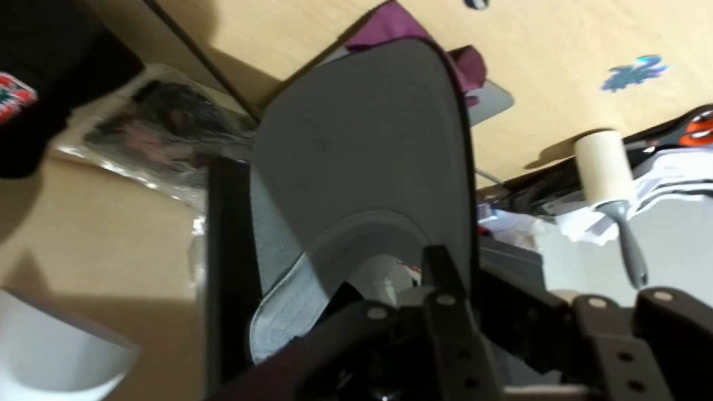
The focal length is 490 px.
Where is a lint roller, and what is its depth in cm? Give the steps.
Location: (603, 167)
Edges: (595, 133), (632, 284)
Apparent span = √((632 - 595)² + (284 - 133)²) = 155 px
Actual span ≈ 22.0 cm
Depth = focal length × actual span / apparent span = 490 × 22.0 / 155 = 69.5 cm
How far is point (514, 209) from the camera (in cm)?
91.3
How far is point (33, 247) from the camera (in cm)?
56.8
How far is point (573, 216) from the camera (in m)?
0.83
